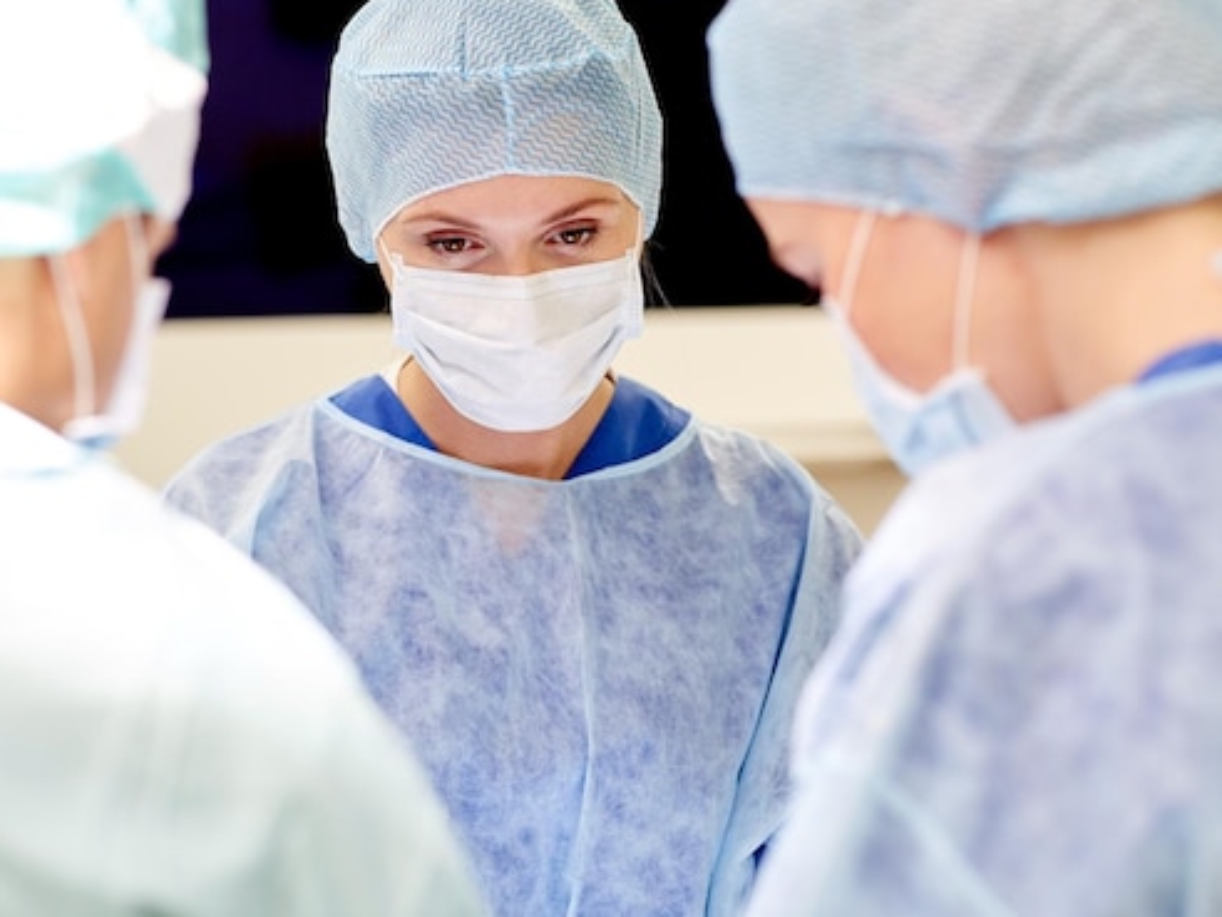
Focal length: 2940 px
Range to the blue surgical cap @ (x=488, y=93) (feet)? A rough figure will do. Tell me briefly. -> Looks like 6 feet.
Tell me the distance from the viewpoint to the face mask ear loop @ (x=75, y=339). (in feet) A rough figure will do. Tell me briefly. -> Maybe 4 feet.
